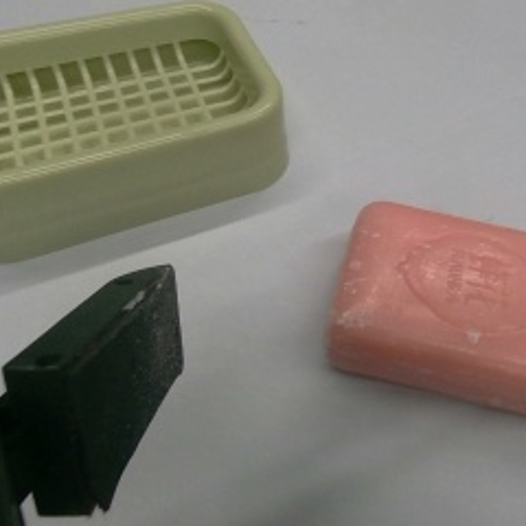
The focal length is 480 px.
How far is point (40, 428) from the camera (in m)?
0.062
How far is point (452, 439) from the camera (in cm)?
13.9
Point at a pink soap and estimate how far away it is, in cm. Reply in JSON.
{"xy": [459, 303], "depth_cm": 13.2}
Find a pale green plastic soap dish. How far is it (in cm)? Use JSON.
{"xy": [90, 126], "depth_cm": 18.1}
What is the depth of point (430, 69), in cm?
24.0
